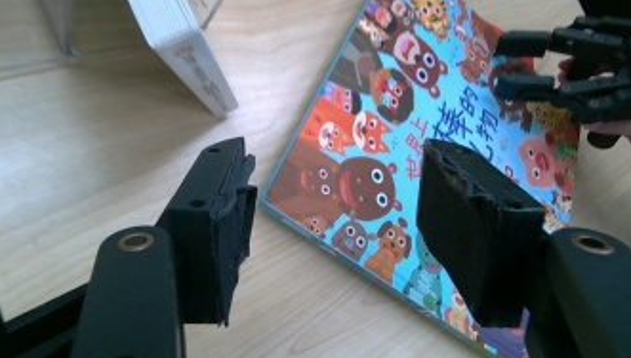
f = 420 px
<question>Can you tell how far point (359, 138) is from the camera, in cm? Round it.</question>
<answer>27cm.</answer>
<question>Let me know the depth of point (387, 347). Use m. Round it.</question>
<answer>Roughly 0.27m.</answer>
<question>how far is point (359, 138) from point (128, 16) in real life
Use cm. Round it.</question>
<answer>I get 16cm.</answer>
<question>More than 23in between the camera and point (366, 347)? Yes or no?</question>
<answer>no</answer>
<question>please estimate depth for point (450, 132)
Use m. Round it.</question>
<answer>It's roughly 0.32m from the lens.</answer>
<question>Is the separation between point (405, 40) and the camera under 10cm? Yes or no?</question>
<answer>no</answer>
